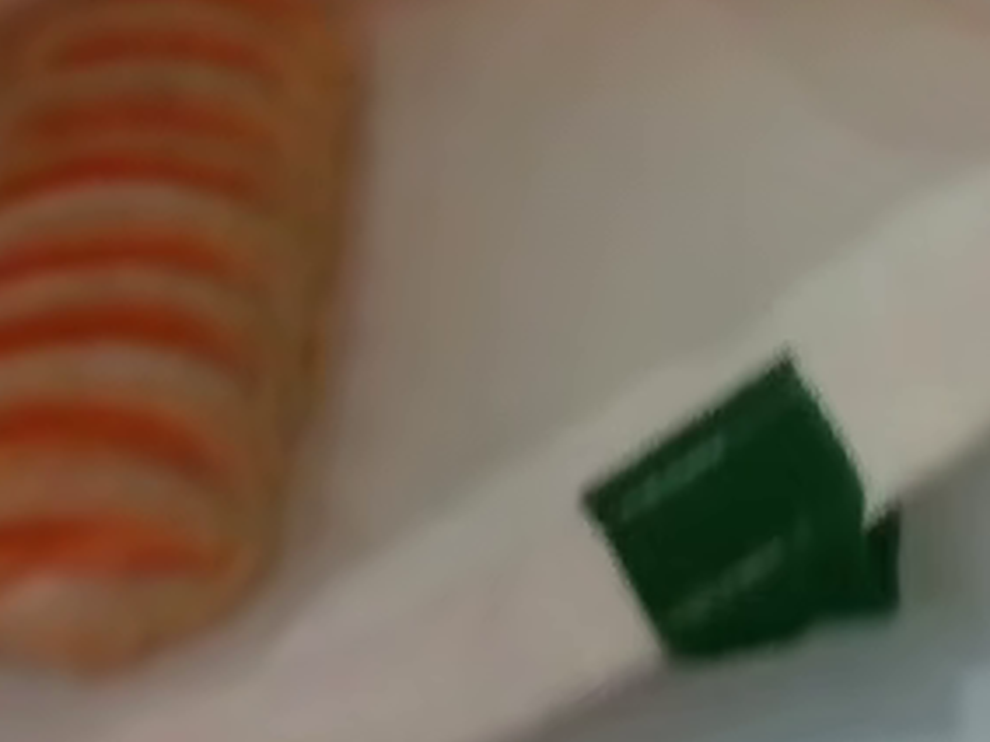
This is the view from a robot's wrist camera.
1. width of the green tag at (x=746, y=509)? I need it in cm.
3.7 centimeters
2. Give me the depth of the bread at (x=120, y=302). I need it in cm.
34.2 centimeters
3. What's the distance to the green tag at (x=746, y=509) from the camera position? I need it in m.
0.310 meters
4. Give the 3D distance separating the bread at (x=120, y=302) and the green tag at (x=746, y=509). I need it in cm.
10.8 centimeters
